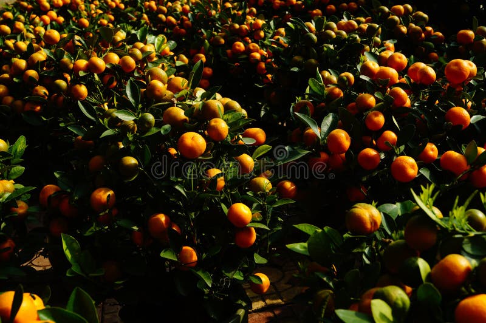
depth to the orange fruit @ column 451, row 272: 0.562 metres.
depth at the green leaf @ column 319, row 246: 0.693 metres.
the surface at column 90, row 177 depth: 0.927 metres.
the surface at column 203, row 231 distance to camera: 0.928 metres.
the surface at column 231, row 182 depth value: 0.900 metres.
